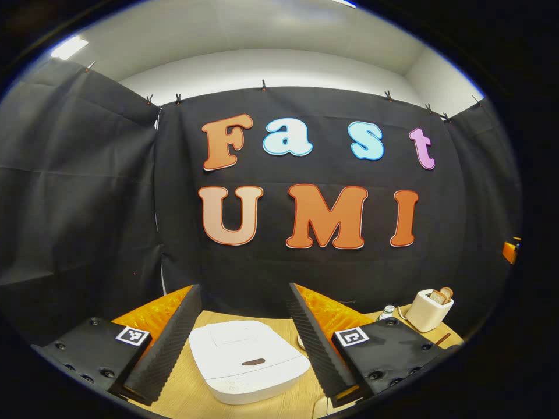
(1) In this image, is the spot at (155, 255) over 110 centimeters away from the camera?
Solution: no
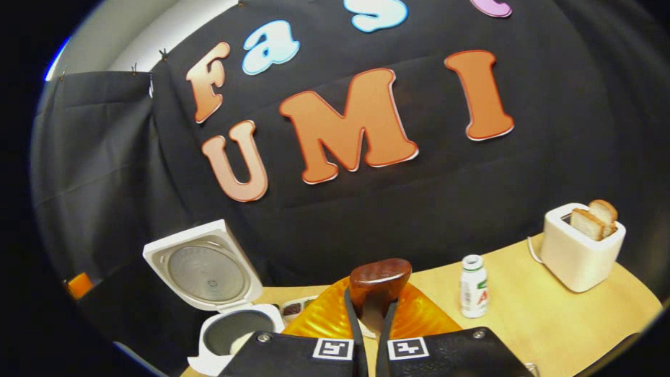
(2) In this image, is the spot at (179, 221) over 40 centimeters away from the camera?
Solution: yes
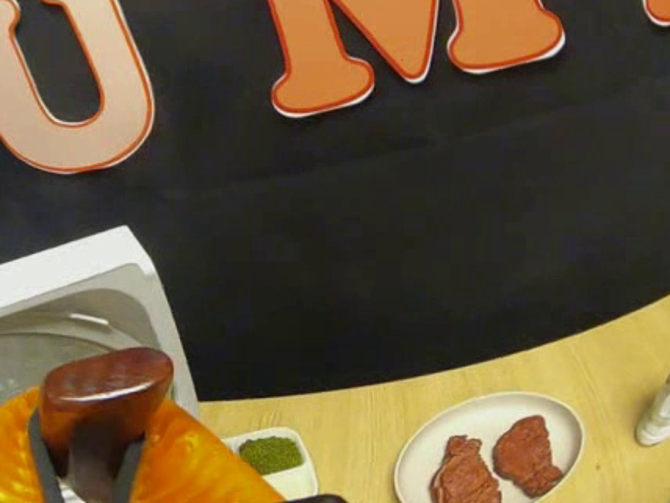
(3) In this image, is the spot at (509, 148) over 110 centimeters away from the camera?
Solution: no
